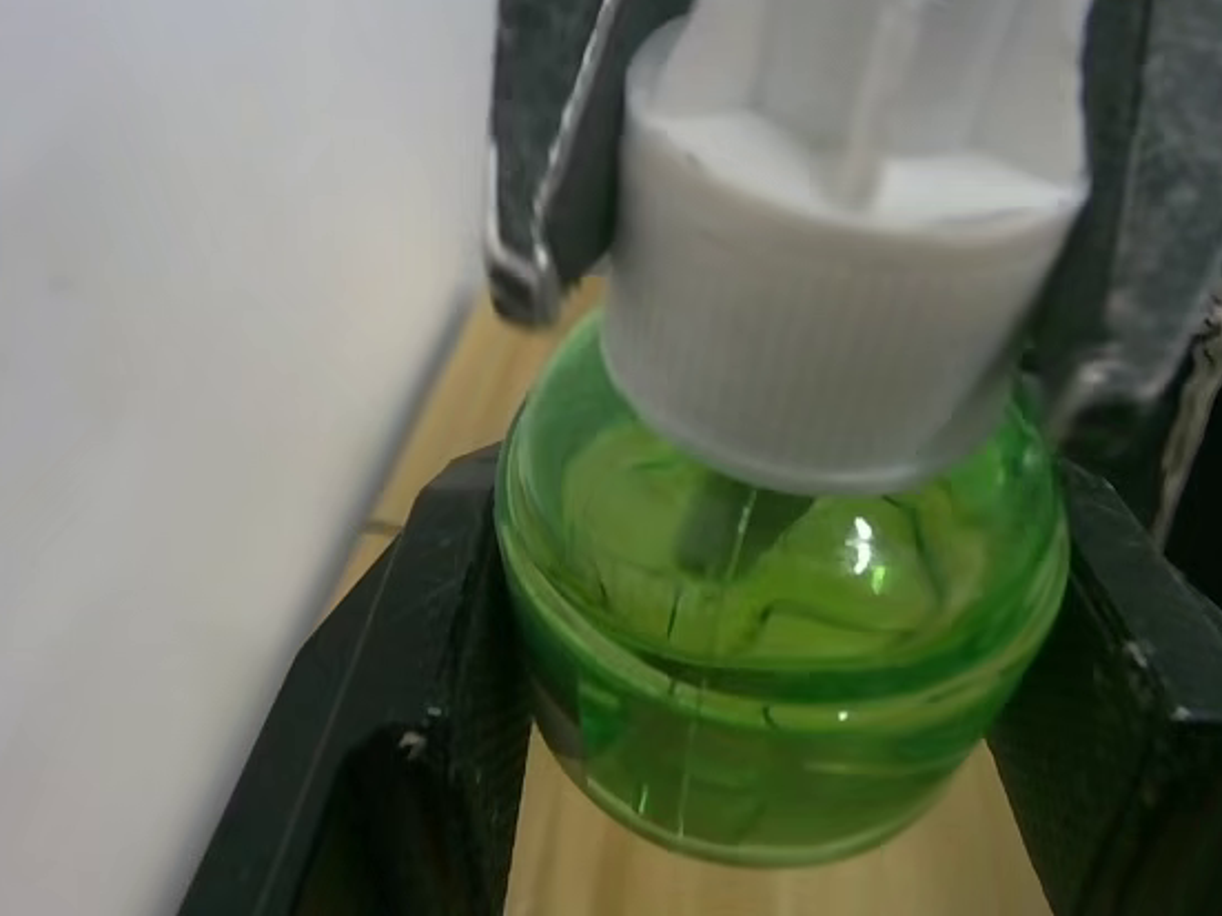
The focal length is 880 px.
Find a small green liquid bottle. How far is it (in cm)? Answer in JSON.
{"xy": [768, 670], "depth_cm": 5.9}
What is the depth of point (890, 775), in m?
0.063
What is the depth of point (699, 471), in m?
0.058
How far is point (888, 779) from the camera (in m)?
0.063
